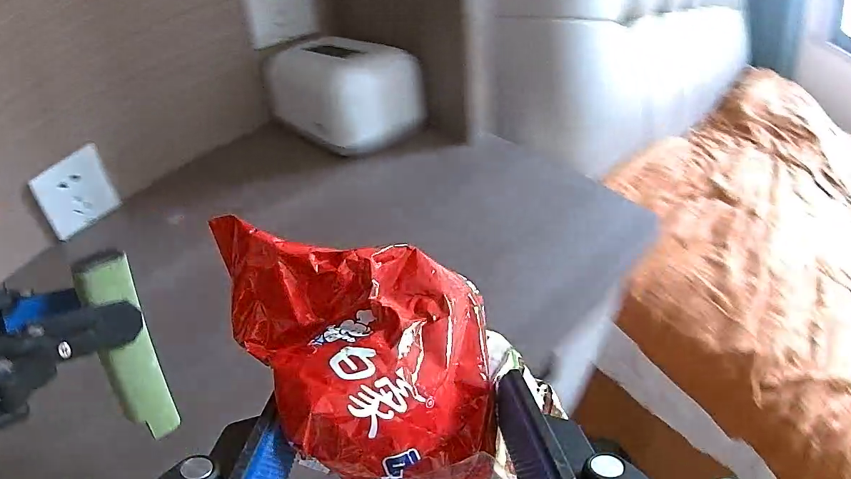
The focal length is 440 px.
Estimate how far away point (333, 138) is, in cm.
39.9
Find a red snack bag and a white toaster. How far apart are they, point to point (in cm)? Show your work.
Red snack bag: pixel (373, 341), depth ≈ 10.2 cm
White toaster: pixel (353, 96), depth ≈ 36.9 cm
Difference in the image plane ≈ 18.2 cm
Depth difference = 36.9 − 10.2 = 26.7 cm
Straight-line distance = √(difference in the image plane² + depth difference²) = √(18.2² + 26.7²) = 32.3 cm
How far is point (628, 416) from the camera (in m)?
0.698
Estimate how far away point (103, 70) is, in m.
0.327
